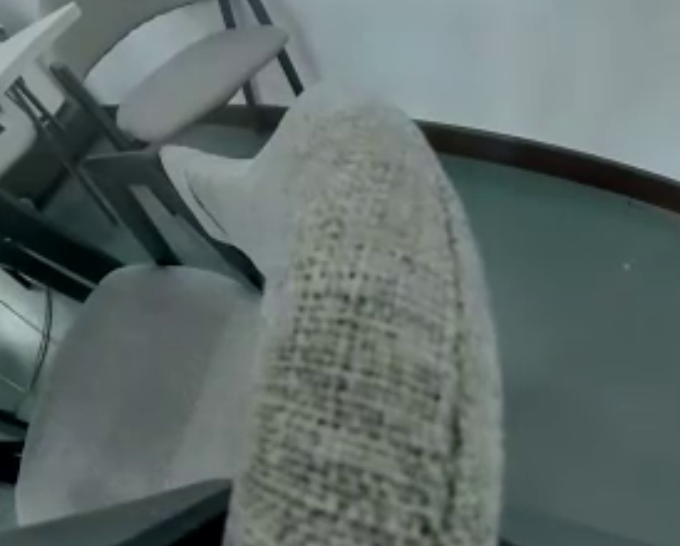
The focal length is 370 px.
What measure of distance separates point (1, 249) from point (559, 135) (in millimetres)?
1379

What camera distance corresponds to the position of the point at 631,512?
0.565m

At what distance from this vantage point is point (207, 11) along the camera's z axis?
3.032 ft

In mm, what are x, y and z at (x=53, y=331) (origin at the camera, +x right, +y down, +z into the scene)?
(-944, 181, 1031)

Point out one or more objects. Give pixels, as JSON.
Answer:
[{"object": "backrest", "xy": [358, 423]}]

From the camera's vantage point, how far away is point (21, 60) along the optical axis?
263 mm

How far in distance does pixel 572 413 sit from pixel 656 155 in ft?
2.229

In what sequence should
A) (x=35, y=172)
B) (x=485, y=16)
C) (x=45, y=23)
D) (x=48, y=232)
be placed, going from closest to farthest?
1. (x=45, y=23)
2. (x=48, y=232)
3. (x=485, y=16)
4. (x=35, y=172)

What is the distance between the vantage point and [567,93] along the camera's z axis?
2.582 feet

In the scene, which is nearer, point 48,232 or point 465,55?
point 48,232

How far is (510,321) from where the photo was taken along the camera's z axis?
2.673 feet

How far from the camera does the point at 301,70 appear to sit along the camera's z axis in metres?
1.052

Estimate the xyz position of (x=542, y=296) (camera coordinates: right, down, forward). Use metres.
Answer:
(0.478, 0.051, 0.829)

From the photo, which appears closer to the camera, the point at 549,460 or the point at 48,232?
the point at 48,232

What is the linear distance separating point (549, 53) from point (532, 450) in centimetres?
85.7

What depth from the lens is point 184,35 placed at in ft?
3.386

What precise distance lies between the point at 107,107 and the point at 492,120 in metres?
1.623

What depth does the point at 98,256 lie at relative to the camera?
1.756 ft
